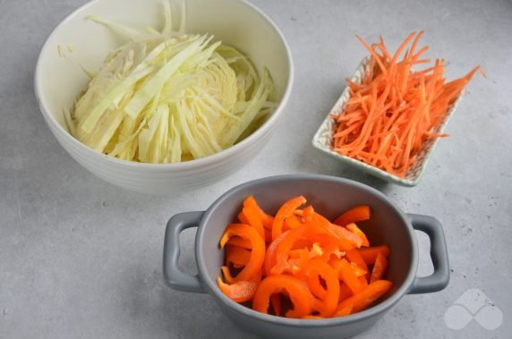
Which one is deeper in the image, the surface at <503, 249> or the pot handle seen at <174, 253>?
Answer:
the surface at <503, 249>
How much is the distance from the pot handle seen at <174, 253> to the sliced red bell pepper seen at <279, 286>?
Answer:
9 cm
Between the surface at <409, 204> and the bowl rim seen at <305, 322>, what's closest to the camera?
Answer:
the bowl rim seen at <305, 322>
